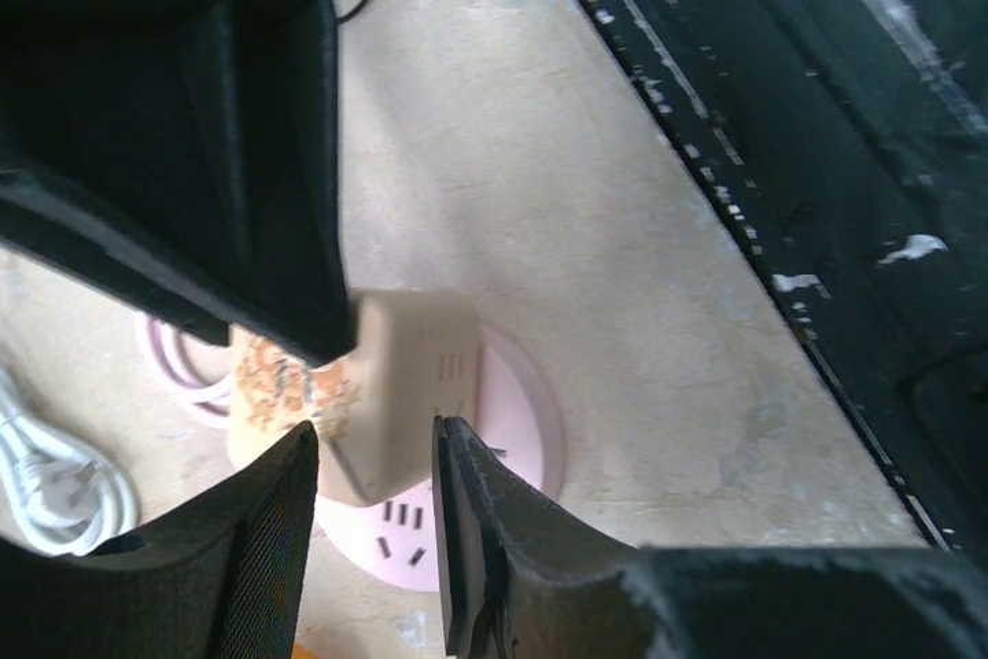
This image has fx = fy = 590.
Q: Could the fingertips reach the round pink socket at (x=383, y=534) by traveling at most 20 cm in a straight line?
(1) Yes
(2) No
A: 1
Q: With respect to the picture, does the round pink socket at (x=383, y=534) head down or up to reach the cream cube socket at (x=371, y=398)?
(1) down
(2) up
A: 2
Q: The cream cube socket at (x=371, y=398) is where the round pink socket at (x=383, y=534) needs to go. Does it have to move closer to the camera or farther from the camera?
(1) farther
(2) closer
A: 2
